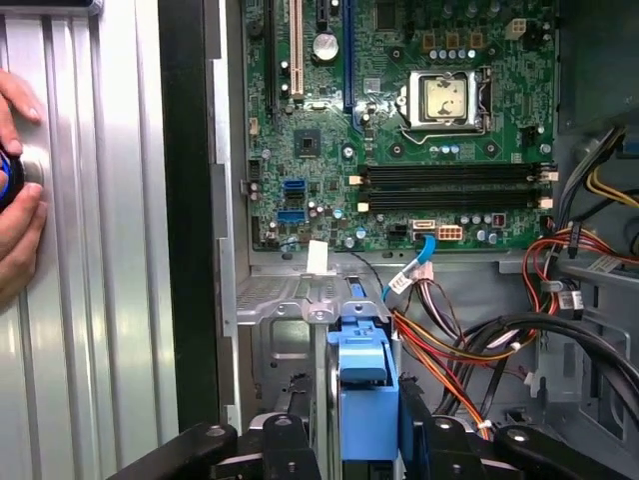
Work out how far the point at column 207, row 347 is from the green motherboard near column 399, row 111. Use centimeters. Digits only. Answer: 24.1
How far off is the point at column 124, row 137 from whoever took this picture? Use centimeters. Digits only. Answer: 34.7
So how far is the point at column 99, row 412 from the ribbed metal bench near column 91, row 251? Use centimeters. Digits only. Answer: 15.1
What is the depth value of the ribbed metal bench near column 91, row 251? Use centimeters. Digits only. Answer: 35.5
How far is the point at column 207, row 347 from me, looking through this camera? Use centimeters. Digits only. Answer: 17.6
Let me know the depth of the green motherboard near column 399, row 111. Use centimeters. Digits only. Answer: 32.1
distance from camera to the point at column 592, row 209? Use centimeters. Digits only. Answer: 33.2
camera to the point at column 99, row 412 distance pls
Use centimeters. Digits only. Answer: 36.5
